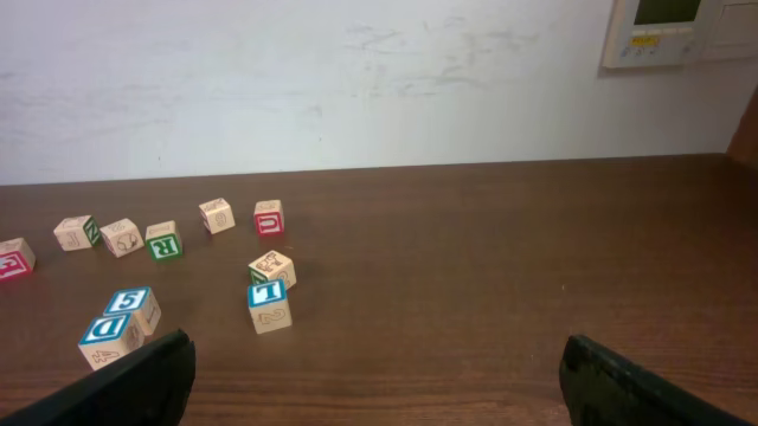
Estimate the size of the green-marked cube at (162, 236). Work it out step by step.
Real size ≈ 4.1 cm
Edges: (159, 223), (168, 259)
Apparent size = √((168 − 159)² + (259 − 223)²) = 37 px
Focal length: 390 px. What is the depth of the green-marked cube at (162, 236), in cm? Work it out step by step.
Distance = focal length × real size / apparent size = 390 × 4.1 / 37 = 43.2 cm
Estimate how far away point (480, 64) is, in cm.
55.6
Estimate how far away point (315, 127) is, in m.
0.601
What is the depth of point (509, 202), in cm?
51.2
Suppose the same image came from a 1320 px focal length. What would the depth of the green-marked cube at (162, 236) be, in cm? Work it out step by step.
Distance = focal length × real size / apparent size = 1320 × 4.1 / 37 = 146.3 cm
